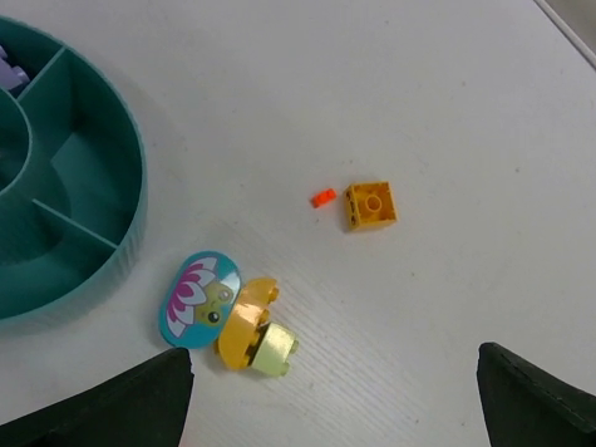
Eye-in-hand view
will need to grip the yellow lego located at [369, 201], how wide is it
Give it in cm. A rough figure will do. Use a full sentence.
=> The real width of the yellow lego located at [369, 201] is roughly 4 cm.
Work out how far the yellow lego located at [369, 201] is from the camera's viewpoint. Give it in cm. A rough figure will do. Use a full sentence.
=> The distance from the camera to the yellow lego located at [369, 201] is 37 cm.
